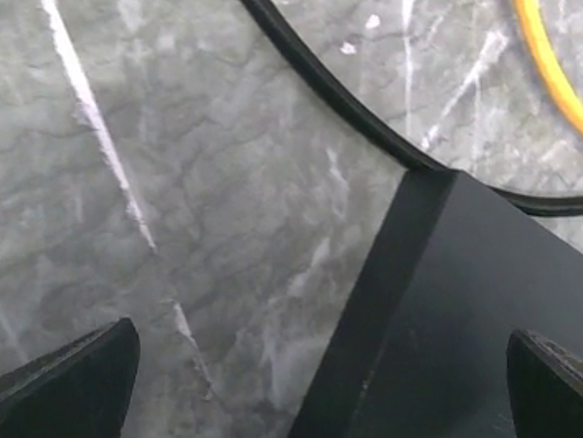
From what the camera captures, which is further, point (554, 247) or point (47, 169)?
point (554, 247)

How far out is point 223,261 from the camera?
0.166m

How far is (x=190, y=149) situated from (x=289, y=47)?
37mm

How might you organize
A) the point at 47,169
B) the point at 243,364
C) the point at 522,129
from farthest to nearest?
the point at 522,129 → the point at 243,364 → the point at 47,169

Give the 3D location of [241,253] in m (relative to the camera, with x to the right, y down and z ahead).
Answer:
(-0.012, 0.009, 0.168)

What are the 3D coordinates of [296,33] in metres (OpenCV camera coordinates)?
(0.002, -0.047, 0.169)

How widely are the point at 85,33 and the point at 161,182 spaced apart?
0.037m

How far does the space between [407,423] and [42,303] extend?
0.092 meters

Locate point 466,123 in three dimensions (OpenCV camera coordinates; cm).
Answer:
(5.3, -2.9, 19.5)

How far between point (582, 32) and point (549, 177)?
5.1 cm

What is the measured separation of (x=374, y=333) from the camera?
0.160 meters

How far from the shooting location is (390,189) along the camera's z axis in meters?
0.185

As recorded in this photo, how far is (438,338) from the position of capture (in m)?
0.162

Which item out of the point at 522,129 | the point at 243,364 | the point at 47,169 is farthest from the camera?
the point at 522,129

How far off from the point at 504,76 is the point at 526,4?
2.2cm

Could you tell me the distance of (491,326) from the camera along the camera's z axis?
0.169 meters

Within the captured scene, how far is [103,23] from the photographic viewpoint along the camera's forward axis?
153 millimetres

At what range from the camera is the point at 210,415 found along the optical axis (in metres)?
0.165

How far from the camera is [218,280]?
0.542 feet

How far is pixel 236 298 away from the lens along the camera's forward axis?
0.168m

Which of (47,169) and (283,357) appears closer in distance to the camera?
(47,169)

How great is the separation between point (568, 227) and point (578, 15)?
0.071m
